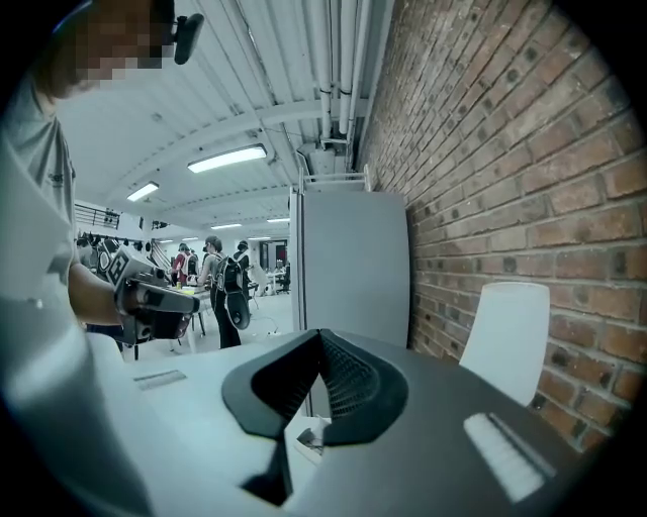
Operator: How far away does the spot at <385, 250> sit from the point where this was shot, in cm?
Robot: approx. 65.6cm
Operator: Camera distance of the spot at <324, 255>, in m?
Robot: approx. 0.661m
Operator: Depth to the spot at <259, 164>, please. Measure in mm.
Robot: approx. 2349mm
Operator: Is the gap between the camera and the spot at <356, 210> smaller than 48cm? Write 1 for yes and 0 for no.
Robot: 0
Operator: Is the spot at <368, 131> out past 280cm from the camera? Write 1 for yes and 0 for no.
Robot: 0
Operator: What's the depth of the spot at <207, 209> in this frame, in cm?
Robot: approx. 350.3cm
